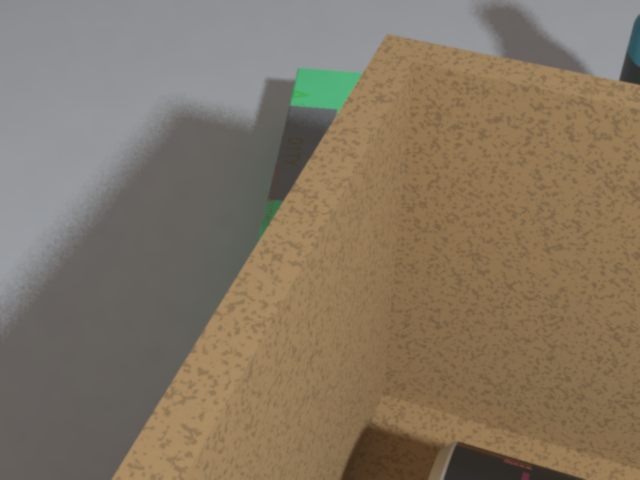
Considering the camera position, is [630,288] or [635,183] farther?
[630,288]

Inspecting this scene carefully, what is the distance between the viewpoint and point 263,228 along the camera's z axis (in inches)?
18.46

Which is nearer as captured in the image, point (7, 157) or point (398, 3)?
point (7, 157)

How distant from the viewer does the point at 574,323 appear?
377 millimetres

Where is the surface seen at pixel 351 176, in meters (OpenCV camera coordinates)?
(0.009, -0.018, 0.284)

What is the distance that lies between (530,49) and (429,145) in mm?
343

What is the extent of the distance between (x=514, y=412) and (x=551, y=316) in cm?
5.9

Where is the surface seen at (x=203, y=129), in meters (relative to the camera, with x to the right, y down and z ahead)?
(-0.068, -0.064, 0.589)

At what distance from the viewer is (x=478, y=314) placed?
391 millimetres

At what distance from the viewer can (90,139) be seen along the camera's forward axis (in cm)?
58.0

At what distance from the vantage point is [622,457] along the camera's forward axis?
0.413 m

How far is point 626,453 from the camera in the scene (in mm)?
411

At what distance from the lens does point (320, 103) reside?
1.792ft

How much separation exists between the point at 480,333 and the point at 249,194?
190 mm

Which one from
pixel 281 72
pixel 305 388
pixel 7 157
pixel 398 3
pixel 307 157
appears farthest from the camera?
pixel 398 3

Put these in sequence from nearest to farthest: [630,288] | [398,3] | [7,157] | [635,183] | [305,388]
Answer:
[305,388], [635,183], [630,288], [7,157], [398,3]

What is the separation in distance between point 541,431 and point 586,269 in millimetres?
92

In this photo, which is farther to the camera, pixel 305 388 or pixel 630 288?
pixel 630 288

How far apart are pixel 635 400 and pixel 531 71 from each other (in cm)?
14.3

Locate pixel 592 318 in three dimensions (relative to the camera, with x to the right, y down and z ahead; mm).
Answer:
(100, 29, 372)

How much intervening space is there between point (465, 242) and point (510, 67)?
71mm

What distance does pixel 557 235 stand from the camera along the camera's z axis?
354mm

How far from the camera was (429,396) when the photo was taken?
1.414 ft
